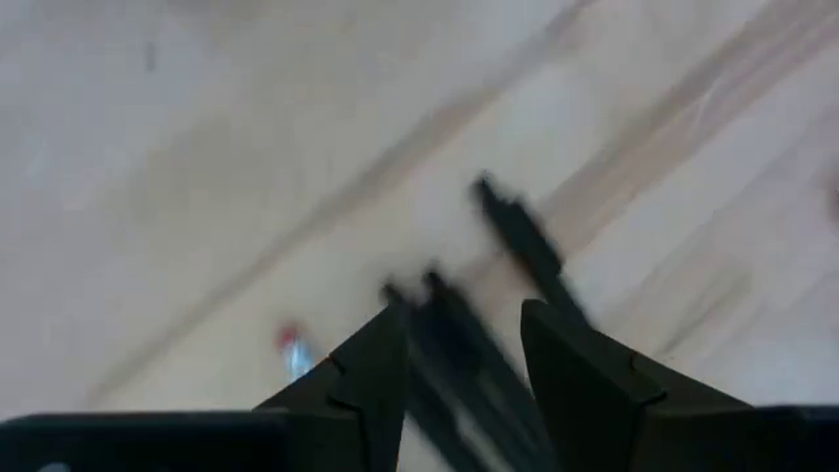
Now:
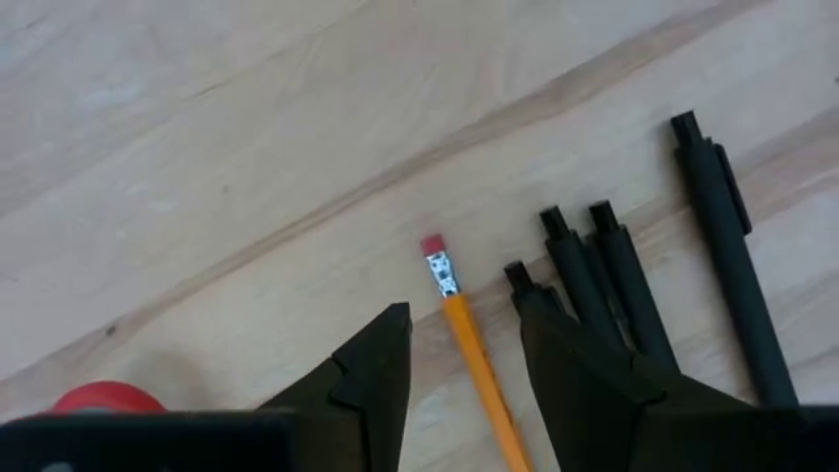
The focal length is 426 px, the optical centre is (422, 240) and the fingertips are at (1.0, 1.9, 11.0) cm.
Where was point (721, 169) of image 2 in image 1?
[524, 217]
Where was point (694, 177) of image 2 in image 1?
[504, 227]
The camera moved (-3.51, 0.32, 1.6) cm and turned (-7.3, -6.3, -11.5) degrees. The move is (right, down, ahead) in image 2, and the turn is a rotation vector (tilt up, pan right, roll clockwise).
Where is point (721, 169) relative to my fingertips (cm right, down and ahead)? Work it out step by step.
In image 1: (524, 217)
Lens distortion: small
Corrected for the turn = (524, 217) rotated by (7.3, 6.3, 11.5) degrees = (585, 187)
Shift in x = 585 - 721 = -136 px
Pixels from centre = 585 - 422 = 163 px
Depth = (focal length * move right - pixels from centre * move ahead) / shift = (426 * (-3.51) - 163 * 1.6) / (-136) = (-1495.26 - 260.8) / (-136) = -1756.06 / (-136) = 12.9 cm
Right of the camera ≈ 9.2 cm
Down from the camera ≈ -2.2 cm
Offset = (right, down, depth) - fingertips = (9.2, -2.2, 12.9) - (1.0, 1.9, 11.0) = (8.2, -4.1, 1.9) cm
If I closed now, would that point be between the fingertips? no
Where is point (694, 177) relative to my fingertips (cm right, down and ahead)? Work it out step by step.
In image 1: (504, 227)
Lens distortion: small
Corrected for the turn = (504, 227) rotated by (7.3, 6.3, 11.5) degrees = (561, 194)
Shift in x = 561 - 694 = -133 px
Pixels from centre = 561 - 422 = 139 px
Depth = (focal length * move right - pixels from centre * move ahead) / shift = (426 * (-3.51) - 139 * 1.6) / (-133) = (-1495.26 - 222.4) / (-133) = -1717.66 / (-133) = 12.9 cm
Right of the camera = (x - centre x) * depth / focal length = (694 - 422) * 12.9 / 426 = 8.2 cm
Down from the camera = (y - centre y) * depth / focal length = (177 - 240) * 12.9 / 426 = -1.9 cm
Offset = (right, down, depth) - fingertips = (8.2, -1.9, 12.9) - (1.0, 1.9, 11.0) = (7.2, -3.8, 1.9) cm
If I closed now, would that point be between the fingertips? no
